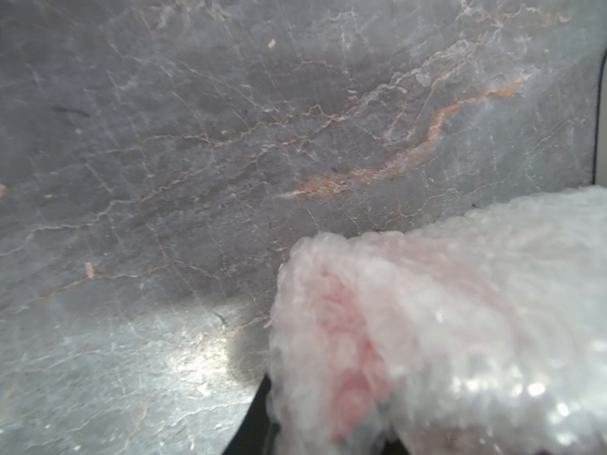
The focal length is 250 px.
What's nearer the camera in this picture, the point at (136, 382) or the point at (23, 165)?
The point at (23, 165)
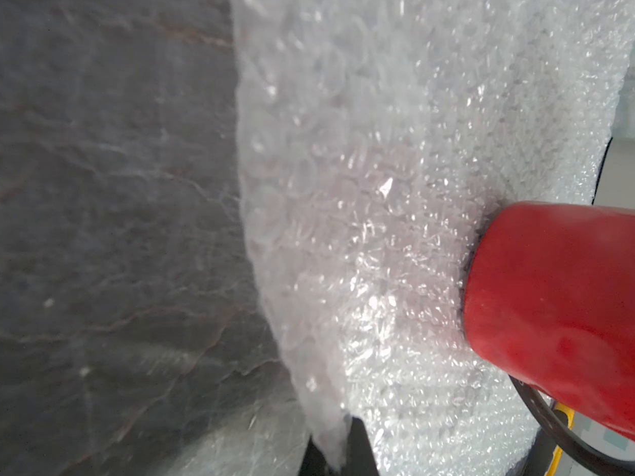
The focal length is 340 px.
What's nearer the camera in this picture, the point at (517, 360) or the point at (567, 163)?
The point at (517, 360)
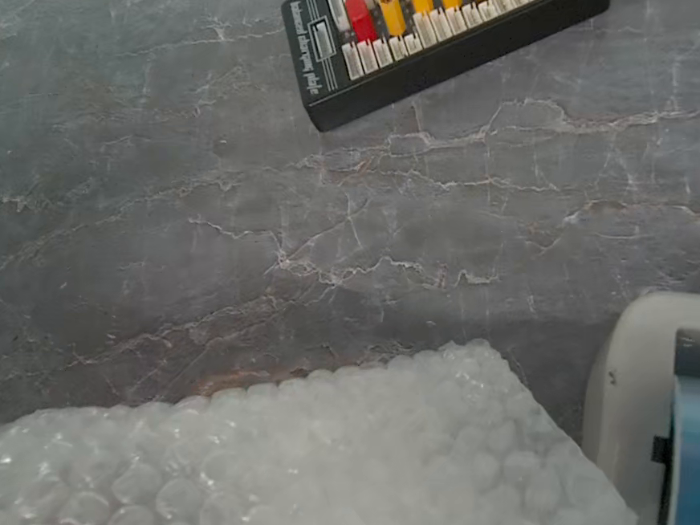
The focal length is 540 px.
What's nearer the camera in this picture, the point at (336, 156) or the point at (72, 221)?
The point at (336, 156)
